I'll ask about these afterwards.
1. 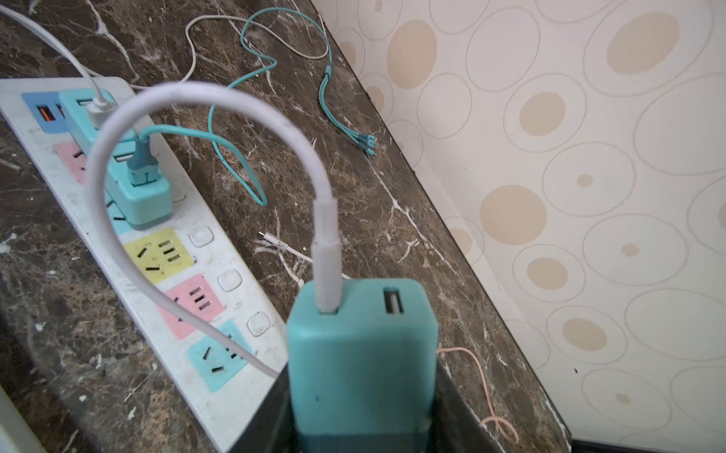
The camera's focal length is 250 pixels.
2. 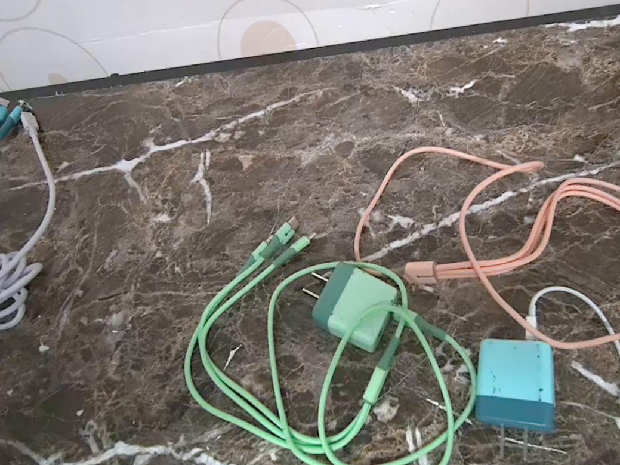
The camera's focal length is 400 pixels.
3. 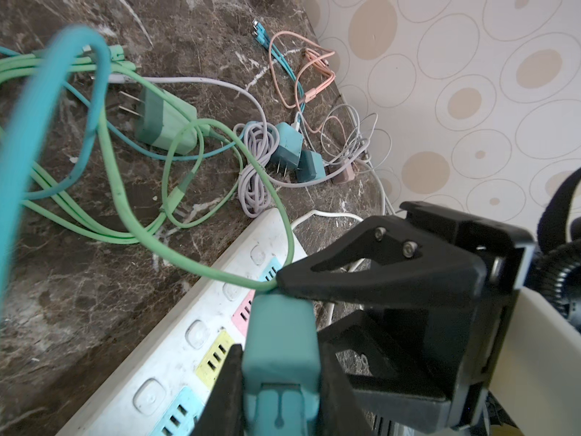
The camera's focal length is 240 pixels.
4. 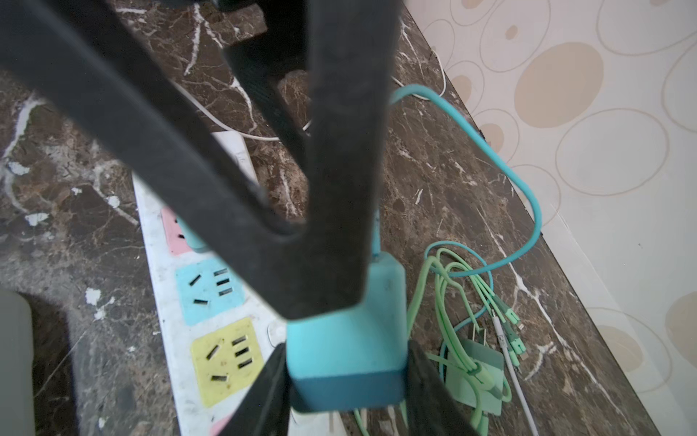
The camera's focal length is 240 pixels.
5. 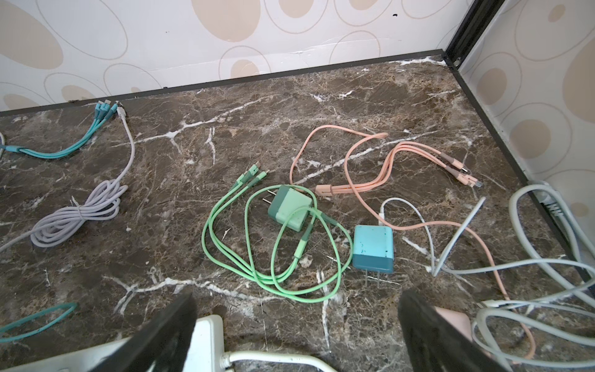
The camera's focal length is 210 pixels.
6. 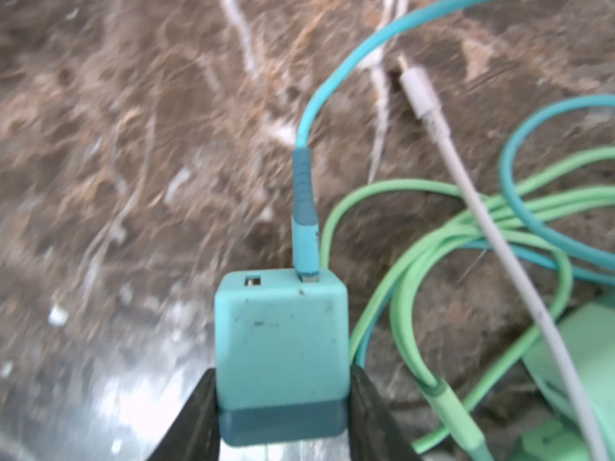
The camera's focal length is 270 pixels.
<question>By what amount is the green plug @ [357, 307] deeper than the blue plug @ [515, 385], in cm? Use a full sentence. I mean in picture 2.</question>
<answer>The camera's distance to the green plug @ [357, 307] is greater than its distance to the blue plug @ [515, 385] by 4.5 cm.</answer>
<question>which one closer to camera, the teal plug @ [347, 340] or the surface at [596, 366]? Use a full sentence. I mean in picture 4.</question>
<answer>Comparing the teal plug @ [347, 340] with the surface at [596, 366], the nearer to the camera is the teal plug @ [347, 340].</answer>
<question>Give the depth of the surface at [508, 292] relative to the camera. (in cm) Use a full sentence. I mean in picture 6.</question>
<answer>The surface at [508, 292] appears at a camera distance of 11.5 cm.</answer>
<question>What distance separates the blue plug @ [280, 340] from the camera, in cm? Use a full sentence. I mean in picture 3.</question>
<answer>The blue plug @ [280, 340] lies at roughly 8.2 cm from the camera.</answer>
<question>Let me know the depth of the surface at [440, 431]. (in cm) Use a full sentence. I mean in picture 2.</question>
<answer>The distance from the camera to the surface at [440, 431] is 23.1 cm.</answer>
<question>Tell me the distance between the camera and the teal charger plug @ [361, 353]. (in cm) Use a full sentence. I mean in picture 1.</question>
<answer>The camera is separated from the teal charger plug @ [361, 353] by 6.4 cm.</answer>
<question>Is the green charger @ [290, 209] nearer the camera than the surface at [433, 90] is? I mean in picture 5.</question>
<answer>Yes</answer>
